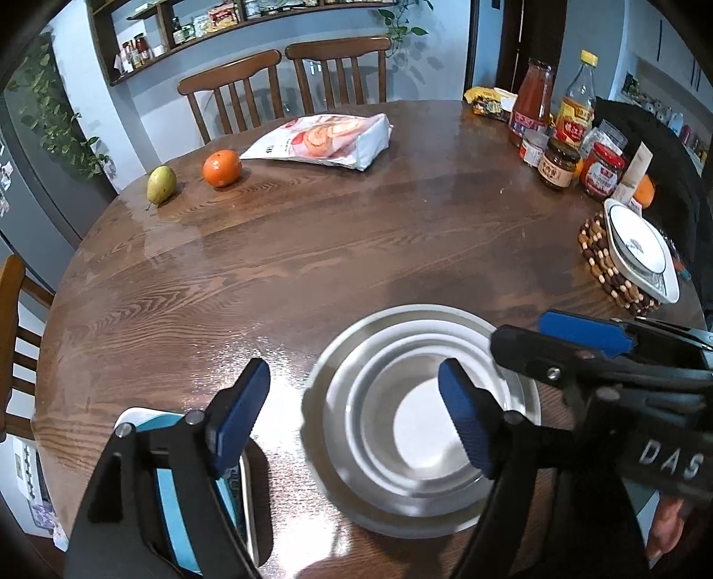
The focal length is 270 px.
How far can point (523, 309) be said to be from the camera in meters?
0.229

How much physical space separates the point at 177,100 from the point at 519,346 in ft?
5.020

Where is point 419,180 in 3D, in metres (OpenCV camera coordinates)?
(0.082, -0.150, 0.339)

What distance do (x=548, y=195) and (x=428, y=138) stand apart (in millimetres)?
225

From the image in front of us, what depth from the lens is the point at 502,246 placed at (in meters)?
0.271

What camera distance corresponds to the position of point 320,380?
0.494 feet

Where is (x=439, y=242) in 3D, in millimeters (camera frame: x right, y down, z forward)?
(86, -52, 278)

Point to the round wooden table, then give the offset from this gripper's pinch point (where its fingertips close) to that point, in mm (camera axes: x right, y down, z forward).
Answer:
[312, 250], offset (-47, -79, 150)

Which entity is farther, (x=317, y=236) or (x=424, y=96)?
(x=424, y=96)

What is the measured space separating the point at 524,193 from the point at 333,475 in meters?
0.405

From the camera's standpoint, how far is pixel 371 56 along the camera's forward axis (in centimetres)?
93.2

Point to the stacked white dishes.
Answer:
(424,428)

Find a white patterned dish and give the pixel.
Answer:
[642, 250]

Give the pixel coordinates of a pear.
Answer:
(161, 184)

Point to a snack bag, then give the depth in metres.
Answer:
(325, 140), 0.321 metres

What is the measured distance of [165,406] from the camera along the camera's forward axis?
0.631 ft

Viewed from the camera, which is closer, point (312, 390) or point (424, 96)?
point (312, 390)

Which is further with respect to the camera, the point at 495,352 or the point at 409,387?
the point at 409,387

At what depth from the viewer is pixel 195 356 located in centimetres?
22.0

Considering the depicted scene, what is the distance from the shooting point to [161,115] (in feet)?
2.862

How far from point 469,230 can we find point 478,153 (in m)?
0.204

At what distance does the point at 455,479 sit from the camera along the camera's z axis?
0.376 feet

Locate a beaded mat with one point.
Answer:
[597,254]
